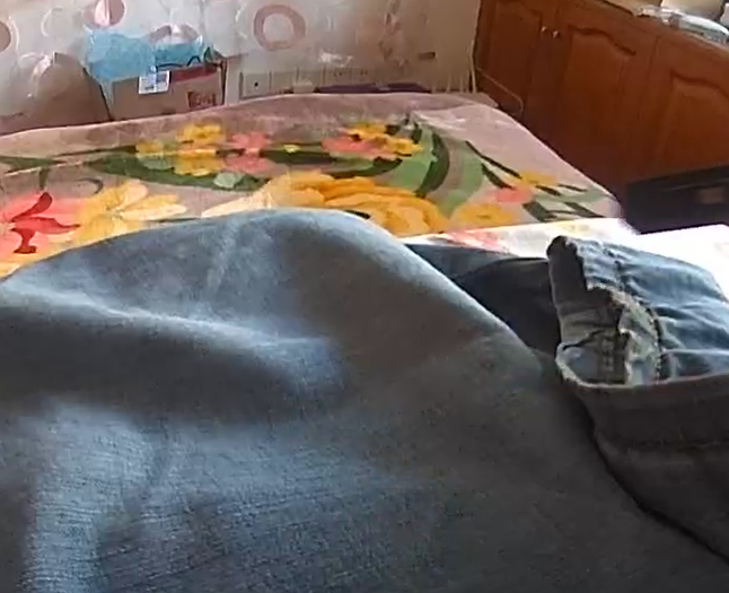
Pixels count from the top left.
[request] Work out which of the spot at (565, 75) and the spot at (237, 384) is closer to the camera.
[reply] the spot at (237, 384)
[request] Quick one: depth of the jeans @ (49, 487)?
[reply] about 0.15 m
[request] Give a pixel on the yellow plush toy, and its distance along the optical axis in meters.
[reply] not visible
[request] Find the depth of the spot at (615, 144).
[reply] about 1.65 m
